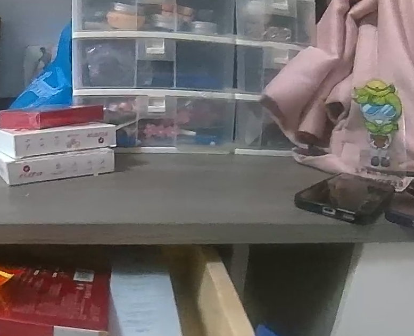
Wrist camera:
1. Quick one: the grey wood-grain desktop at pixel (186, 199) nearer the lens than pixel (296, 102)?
yes
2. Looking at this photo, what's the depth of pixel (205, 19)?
56.4 cm
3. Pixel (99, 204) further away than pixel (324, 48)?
no
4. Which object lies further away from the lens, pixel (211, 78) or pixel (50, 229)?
pixel (211, 78)
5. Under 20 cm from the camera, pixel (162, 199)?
no
